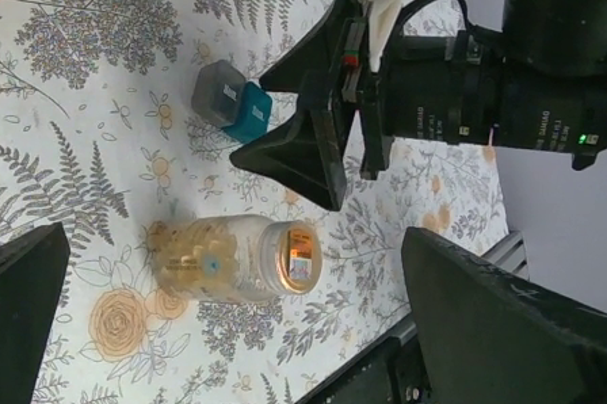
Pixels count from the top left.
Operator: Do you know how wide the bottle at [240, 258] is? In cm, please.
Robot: 4.8 cm
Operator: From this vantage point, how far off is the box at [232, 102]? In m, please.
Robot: 0.395 m
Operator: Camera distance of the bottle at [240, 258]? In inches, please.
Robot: 12.3 in
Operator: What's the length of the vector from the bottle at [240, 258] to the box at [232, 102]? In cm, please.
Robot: 12.5 cm
